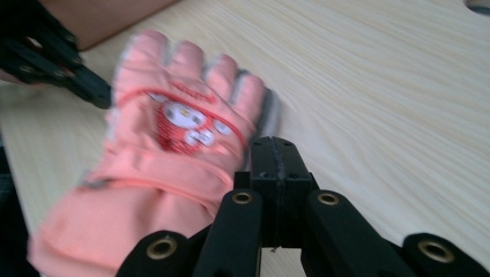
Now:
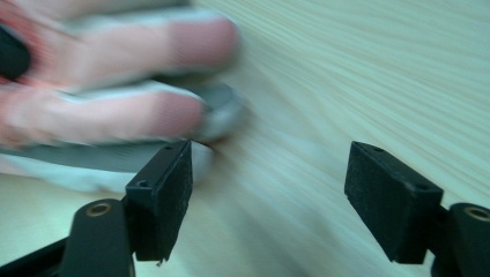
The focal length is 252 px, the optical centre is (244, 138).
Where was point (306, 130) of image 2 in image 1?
[348, 171]
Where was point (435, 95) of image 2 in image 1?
[455, 149]
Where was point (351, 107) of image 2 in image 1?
[385, 155]
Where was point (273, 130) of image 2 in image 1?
[322, 169]
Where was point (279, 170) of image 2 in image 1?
hidden
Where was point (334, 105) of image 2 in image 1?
[371, 152]
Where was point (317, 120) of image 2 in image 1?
[356, 163]
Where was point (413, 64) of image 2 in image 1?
[440, 120]
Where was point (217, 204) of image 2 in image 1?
hidden
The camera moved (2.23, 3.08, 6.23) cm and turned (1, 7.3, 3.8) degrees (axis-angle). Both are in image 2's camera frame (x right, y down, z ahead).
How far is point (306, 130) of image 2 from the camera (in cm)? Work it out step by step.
Match in image 1: (348, 171)
Lens distortion: small
With the camera's turn undone = (348, 171) rotated by (-1, -7.3, -3.8) degrees = (314, 168)
Parallax in y = 168 - 130 = 38 px
Pixels from centre = 168 - 138 = 30 px
Depth = (focal length * move down - pixels from centre * move ahead) / parallax = (252 * 3.08 - 30 * 6.23) / 38 = (776.16 - 186.9) / 38 = 589.26 / 38 = 15.5 cm
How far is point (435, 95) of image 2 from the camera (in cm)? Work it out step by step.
Match in image 1: (455, 149)
Lens distortion: small
With the camera's turn undone = (455, 149) rotated by (-1, -7.3, -3.8) degrees = (406, 140)
Parallax in y = 140 - 95 = 45 px
Pixels from centre = 140 - 138 = 2 px
Depth = (focal length * move down - pixels from centre * move ahead) / parallax = (252 * 3.08 - 2 * 6.23) / 45 = (776.16 - 12.46) / 45 = 763.7 / 45 = 17.0 cm
